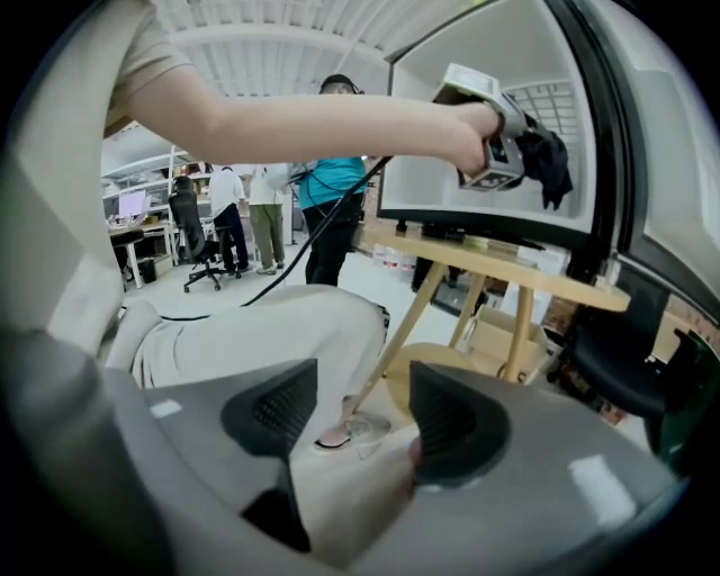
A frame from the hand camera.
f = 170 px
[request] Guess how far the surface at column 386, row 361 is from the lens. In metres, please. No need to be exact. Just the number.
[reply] 0.48
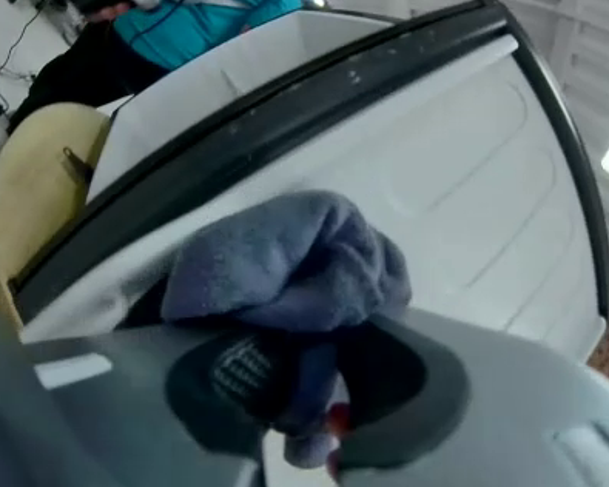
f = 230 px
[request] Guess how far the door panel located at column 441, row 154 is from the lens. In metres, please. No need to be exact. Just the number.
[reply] 0.11
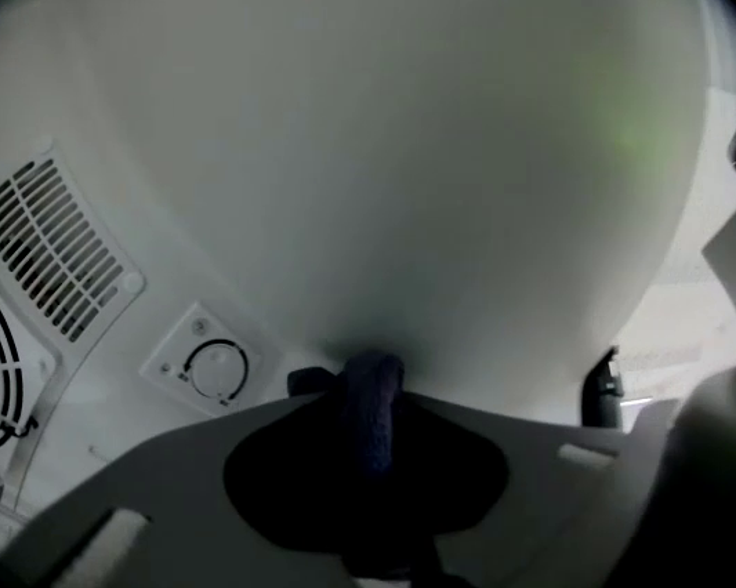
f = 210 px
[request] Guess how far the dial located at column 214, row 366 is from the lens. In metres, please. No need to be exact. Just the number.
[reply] 0.12
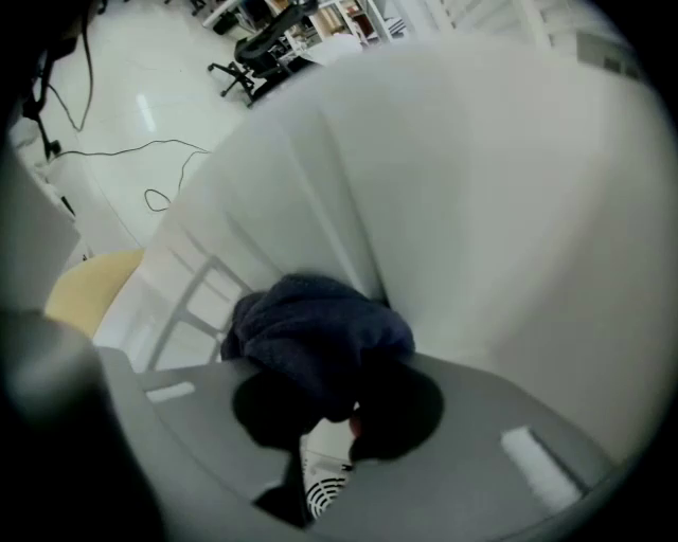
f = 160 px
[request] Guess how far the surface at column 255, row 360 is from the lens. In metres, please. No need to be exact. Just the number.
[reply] 0.07
